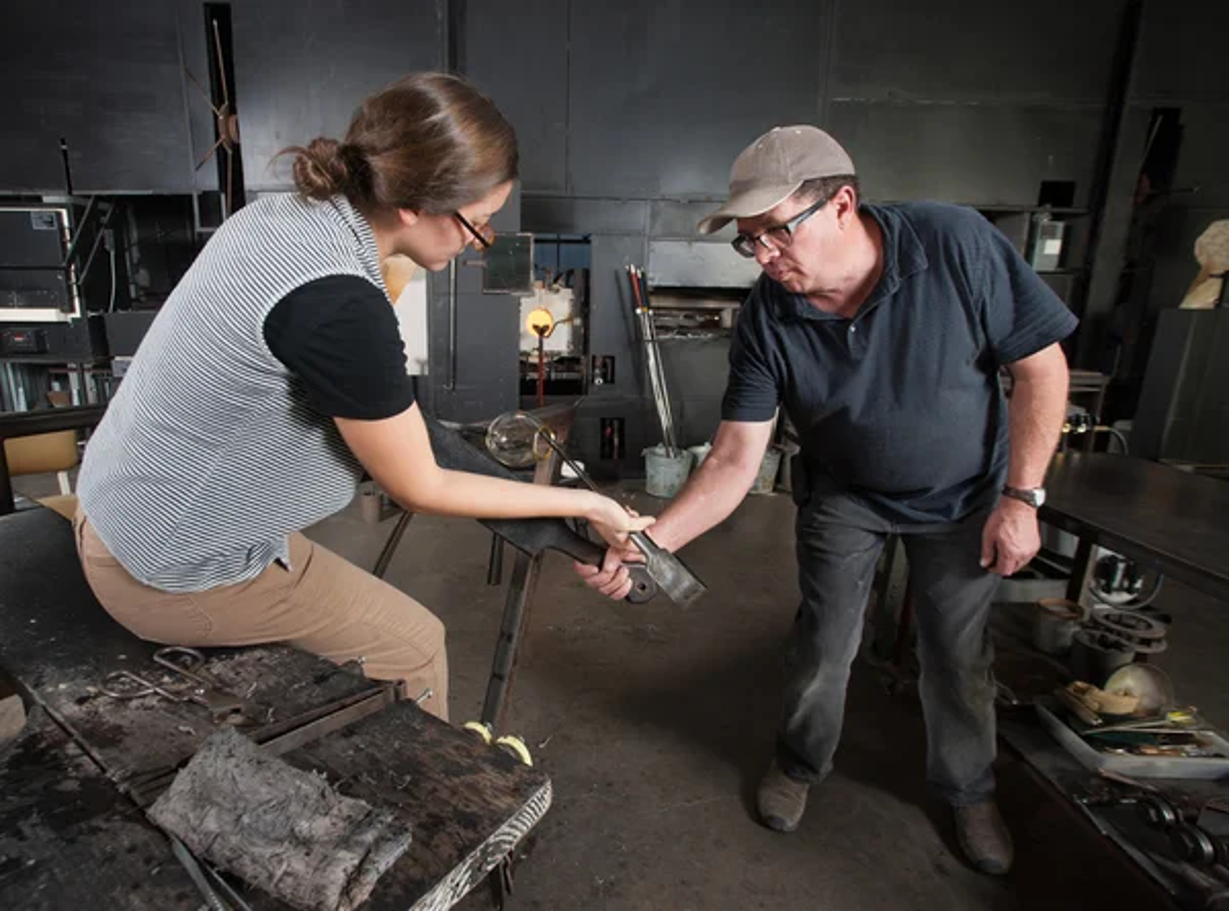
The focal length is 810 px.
So which is larger, the gray baseball cap or else the man's glasses seen at (x=775, y=234)? Tell me briefly.
Answer: The gray baseball cap is physically larger.
Length of the man (longest side) in m? Tell me briefly.
Answer: 1.39m or so.
Depth reading at the gray baseball cap in m? Tell me briefly.
Answer: About 1.34m.
How far off is the man's glasses seen at (x=775, y=234) from whoever took this picture in m? Tell me briefly.
Answer: Depth: 1.38m.
